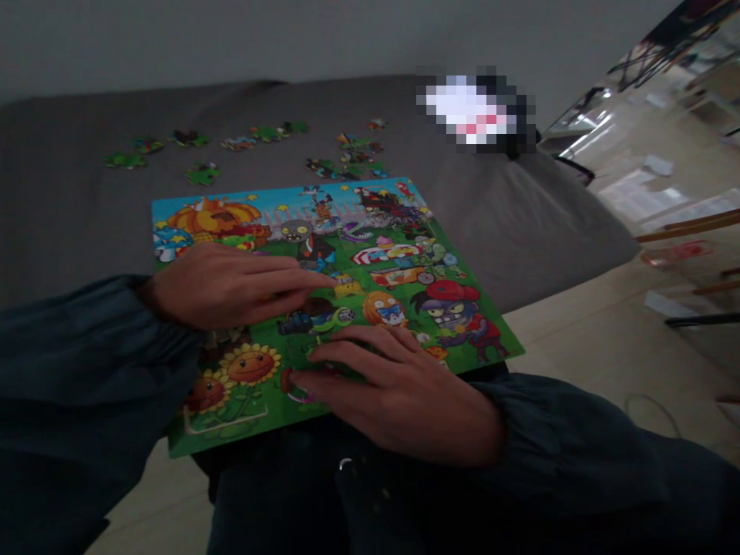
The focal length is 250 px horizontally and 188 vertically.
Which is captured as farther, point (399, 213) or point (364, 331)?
point (399, 213)

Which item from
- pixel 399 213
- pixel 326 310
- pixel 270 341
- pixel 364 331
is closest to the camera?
pixel 364 331

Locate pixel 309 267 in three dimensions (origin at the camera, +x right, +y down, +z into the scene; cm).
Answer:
(-6.1, -1.4, 24.3)

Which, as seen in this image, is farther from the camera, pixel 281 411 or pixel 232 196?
pixel 232 196

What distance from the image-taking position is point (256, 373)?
18.9cm

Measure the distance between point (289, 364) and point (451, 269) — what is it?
20.2 cm

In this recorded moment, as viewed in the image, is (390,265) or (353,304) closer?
(353,304)

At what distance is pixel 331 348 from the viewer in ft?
0.555

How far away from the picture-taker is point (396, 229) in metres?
0.287

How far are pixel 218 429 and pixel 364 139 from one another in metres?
0.447

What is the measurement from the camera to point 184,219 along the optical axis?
0.240m

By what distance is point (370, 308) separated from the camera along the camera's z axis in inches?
9.21

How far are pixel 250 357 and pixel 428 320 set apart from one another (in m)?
0.163

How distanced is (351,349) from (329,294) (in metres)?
0.087

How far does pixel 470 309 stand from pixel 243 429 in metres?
0.232

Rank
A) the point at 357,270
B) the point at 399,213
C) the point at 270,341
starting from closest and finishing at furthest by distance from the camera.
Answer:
the point at 270,341
the point at 357,270
the point at 399,213

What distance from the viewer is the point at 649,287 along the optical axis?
150.8 centimetres

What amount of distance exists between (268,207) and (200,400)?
0.799 ft

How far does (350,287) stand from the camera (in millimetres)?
239

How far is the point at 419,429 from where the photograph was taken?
137mm

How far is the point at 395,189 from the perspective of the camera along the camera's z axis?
1.036 feet

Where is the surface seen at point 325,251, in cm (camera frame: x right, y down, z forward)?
(-4.7, -3.7, 25.6)

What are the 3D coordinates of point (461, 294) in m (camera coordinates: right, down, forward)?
(0.092, 0.023, 0.260)
